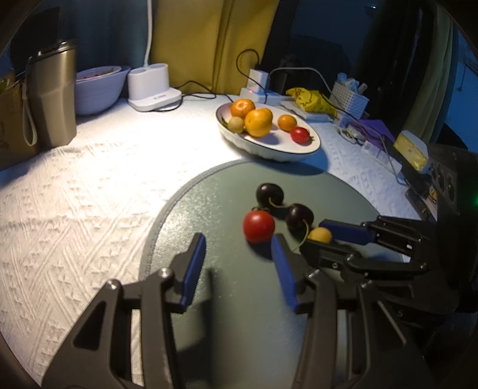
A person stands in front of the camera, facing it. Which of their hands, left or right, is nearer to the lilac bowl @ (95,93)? right
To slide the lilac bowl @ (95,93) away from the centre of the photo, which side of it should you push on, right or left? right
